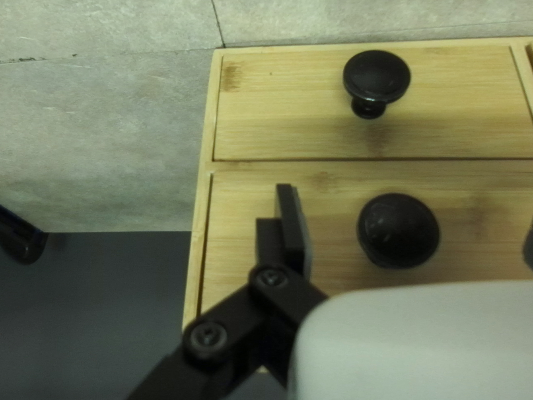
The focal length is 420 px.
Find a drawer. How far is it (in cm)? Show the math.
Pixel: (460, 115)
Edges: (217, 103), (527, 100)
Size in the image = sqrt((527 - 217)^2 + (103 - 100)^2) = 310 px
Actual size: about 15.4 cm
Depth = focal length * actual size / size in the image = 420 * 15.4 / 310 = 20.9 cm
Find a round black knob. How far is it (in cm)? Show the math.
Pixel: (375, 72)
Edges: (348, 91), (409, 71)
Size in the image = sqrt((409 - 348)^2 + (91 - 71)^2) = 64 px
Actual size: about 2.9 cm
Depth = focal length * actual size / size in the image = 420 * 2.9 / 64 = 19.0 cm
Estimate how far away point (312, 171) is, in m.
0.201
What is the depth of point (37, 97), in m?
0.307
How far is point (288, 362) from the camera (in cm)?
11.0
